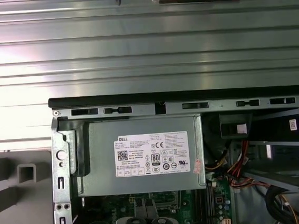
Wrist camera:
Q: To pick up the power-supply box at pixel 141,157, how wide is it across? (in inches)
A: Probably around 3.0 inches.
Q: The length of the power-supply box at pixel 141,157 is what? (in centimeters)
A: around 11.5 centimeters
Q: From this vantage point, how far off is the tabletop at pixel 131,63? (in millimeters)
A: Depth: 385 millimeters.
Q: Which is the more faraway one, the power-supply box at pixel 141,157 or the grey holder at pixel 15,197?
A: Looks like the grey holder.
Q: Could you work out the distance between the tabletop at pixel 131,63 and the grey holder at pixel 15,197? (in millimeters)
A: Somewhere around 315 millimeters.
